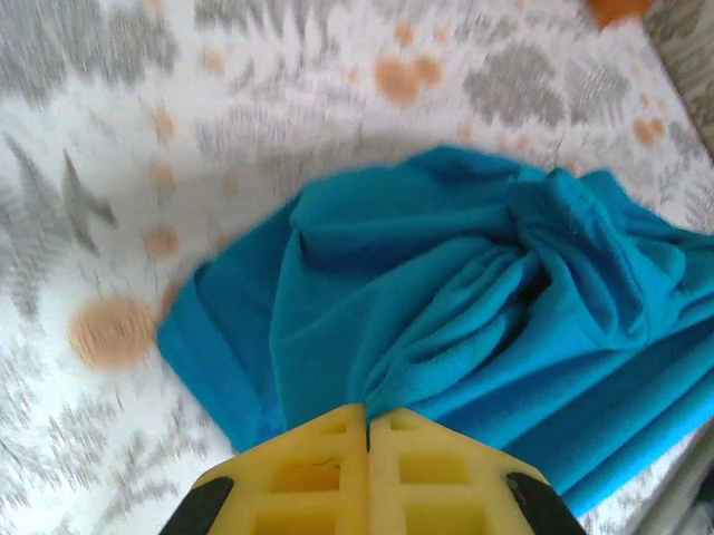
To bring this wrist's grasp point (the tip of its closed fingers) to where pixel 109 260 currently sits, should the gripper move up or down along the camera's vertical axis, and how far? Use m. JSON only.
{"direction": "up", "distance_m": 0.039}

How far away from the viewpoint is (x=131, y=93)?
0.890 ft

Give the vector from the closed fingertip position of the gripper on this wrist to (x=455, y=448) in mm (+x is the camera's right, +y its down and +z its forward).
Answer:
(14, -5, -23)

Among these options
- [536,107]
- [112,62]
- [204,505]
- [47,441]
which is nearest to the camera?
[204,505]

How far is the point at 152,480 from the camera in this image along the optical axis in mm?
227

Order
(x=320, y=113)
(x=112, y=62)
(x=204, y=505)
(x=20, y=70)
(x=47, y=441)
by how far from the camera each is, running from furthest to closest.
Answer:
(x=320, y=113)
(x=112, y=62)
(x=20, y=70)
(x=47, y=441)
(x=204, y=505)

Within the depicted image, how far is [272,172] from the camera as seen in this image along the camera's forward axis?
30.2cm

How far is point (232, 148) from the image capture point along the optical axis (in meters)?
0.29

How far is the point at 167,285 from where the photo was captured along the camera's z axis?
254 mm

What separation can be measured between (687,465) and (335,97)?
0.48 m

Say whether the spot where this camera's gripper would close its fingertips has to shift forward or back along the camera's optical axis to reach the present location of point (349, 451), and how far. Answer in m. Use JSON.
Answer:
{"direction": "back", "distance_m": 0.023}

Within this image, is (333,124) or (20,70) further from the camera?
(333,124)

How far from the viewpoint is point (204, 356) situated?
24.0 cm

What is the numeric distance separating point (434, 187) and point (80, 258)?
0.734ft

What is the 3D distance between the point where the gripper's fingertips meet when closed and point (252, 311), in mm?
172

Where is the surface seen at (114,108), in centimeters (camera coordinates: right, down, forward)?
(-15.1, -9.8, 26.4)

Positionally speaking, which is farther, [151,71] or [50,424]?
[151,71]

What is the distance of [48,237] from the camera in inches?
9.17

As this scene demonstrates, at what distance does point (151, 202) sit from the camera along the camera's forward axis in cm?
26.1

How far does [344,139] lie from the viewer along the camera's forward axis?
0.34 metres

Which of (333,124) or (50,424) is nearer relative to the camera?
(50,424)

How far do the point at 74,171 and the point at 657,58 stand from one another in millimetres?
733

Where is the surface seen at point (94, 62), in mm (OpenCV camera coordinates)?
(-165, -127, 266)

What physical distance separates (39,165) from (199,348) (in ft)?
0.44

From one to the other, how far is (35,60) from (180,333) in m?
0.18

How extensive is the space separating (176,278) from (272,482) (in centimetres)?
21.6

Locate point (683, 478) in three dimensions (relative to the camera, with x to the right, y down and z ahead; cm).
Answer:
(31.3, 20.4, 41.8)
